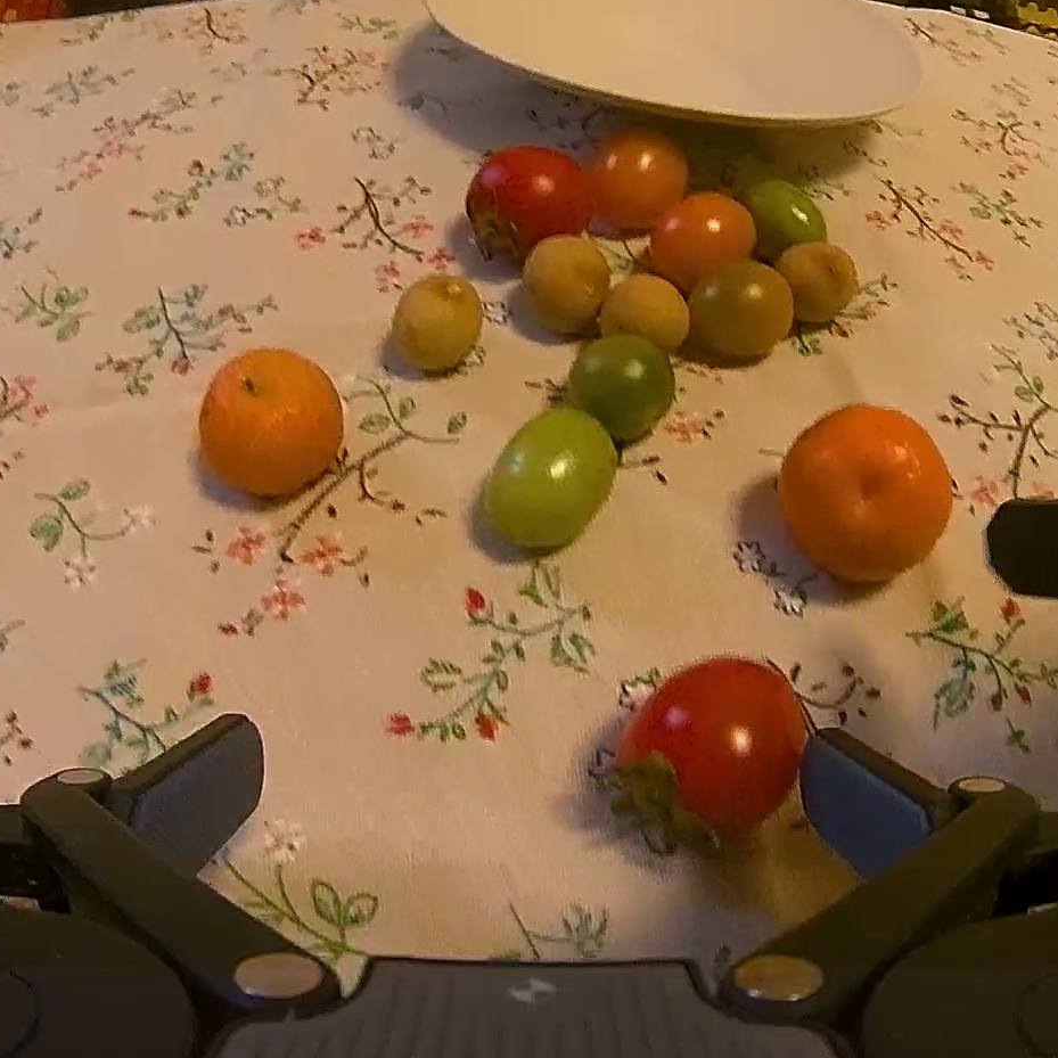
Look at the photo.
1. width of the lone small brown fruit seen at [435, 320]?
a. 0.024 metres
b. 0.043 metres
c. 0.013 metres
a
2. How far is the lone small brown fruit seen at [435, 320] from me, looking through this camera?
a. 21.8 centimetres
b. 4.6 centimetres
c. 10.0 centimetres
a
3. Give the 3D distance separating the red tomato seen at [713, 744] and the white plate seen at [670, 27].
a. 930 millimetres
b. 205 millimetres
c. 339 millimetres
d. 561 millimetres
c
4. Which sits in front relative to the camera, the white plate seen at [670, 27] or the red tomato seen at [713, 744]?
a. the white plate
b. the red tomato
b
